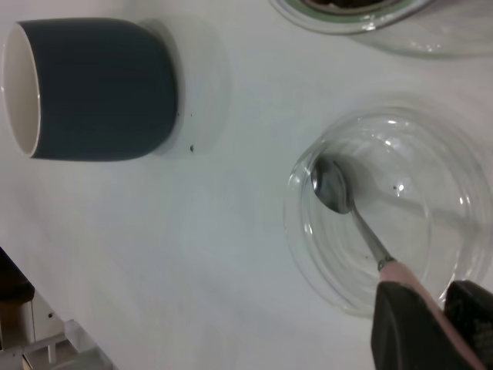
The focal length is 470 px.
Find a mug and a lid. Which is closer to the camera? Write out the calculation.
Mug: pixel (92, 89), depth ≈ 27.0 cm
Lid: pixel (385, 208), depth ≈ 20.2 cm
Depths: 20.2 < 27.0
Closer to the camera: lid
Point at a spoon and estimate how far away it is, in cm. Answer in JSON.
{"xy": [343, 196], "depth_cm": 21.0}
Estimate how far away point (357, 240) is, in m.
0.216
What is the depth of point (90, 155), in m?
0.297
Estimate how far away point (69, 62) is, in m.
0.262
